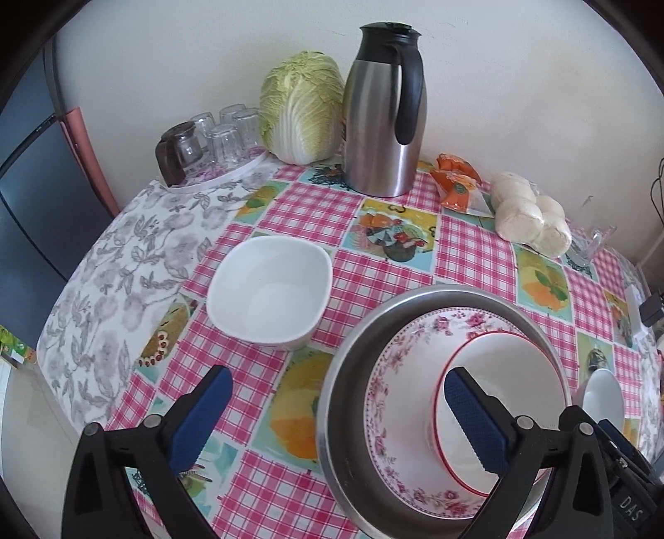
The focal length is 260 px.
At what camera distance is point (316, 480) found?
18.0 cm

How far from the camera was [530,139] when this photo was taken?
0.33 m

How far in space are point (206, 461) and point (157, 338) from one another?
6.21 inches

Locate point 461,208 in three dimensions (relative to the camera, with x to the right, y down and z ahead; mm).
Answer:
(191, -128, 341)

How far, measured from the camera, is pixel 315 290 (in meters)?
0.28

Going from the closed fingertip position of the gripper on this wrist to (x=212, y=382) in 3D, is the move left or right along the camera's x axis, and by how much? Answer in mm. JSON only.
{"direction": "left", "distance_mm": 49}

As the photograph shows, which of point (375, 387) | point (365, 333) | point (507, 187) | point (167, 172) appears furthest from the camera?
point (167, 172)

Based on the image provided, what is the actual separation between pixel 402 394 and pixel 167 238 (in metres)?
0.39

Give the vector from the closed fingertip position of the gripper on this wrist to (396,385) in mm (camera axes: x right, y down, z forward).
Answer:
(49, 42, 64)

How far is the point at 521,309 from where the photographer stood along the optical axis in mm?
271

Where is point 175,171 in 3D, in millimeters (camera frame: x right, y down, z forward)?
(-315, -236, 384)

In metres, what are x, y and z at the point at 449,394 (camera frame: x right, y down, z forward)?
(0.052, 0.047, 0.103)

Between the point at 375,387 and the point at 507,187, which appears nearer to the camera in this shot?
the point at 375,387

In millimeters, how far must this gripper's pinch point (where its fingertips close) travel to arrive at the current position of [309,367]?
119

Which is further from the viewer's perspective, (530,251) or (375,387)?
(530,251)

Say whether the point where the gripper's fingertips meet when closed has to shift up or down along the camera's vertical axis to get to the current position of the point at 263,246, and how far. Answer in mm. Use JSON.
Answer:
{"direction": "up", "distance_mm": 81}

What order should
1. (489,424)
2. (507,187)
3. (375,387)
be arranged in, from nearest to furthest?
(489,424) < (375,387) < (507,187)

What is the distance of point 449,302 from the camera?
0.21 meters

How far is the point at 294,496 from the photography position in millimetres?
169

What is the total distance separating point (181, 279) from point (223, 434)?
0.676 feet

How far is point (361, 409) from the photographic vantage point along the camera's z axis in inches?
6.56

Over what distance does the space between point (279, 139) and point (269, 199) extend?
0.362 ft

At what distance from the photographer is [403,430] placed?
18.0 centimetres

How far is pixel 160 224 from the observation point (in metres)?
0.36

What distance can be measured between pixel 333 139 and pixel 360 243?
0.701 ft

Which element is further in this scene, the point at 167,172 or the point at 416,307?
the point at 167,172

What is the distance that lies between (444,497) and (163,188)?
67.2 centimetres
